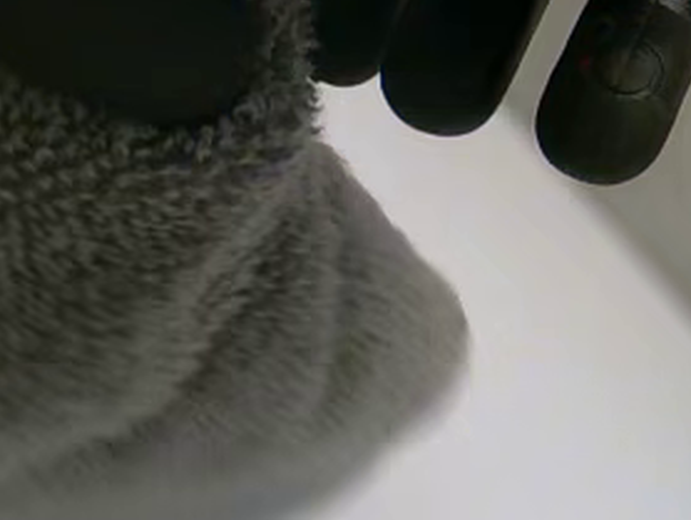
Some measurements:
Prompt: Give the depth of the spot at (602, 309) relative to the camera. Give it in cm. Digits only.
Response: 55.6

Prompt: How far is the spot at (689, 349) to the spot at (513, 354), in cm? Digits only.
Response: 18.7

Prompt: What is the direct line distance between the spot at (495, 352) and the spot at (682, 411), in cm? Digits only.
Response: 14.4

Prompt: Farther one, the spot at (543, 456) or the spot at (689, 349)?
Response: spot at (689, 349)

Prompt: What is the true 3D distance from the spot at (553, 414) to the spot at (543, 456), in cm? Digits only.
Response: 2.8

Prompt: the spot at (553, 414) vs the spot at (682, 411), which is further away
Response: spot at (682, 411)

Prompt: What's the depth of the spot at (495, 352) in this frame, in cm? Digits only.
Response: 46.2

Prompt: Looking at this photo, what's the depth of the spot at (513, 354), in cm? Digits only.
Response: 47.0

